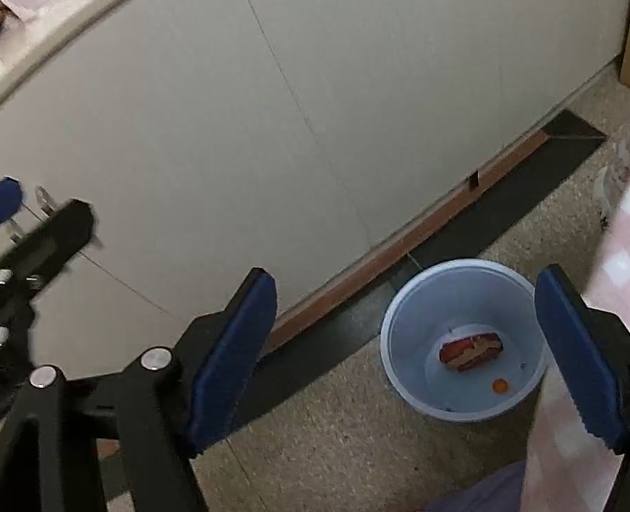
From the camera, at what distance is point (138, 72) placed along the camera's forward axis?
1.371 ft

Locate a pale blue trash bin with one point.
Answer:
(403, 361)

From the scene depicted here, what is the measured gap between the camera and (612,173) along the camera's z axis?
329 mm

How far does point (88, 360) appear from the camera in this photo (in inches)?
28.24

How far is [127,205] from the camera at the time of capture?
537 millimetres

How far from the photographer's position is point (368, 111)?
2.051 ft

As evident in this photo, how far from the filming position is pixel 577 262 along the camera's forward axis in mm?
791

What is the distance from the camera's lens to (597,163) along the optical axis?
859mm

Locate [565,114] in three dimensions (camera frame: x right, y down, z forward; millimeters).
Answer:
(659, -360, 950)

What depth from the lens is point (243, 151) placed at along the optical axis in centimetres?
57.0

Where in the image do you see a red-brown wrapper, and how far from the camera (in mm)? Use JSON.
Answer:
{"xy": [471, 350], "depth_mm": 765}

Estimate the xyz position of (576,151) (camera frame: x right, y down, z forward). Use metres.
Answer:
(0.645, -0.242, 0.896)

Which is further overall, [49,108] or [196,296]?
[196,296]

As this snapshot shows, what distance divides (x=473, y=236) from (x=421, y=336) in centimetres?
29.6

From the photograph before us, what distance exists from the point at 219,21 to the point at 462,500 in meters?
0.614

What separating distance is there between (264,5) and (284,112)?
6.20 inches

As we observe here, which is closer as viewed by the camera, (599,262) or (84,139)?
(599,262)

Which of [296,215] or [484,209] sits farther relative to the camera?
[484,209]

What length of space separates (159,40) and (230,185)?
0.241 m
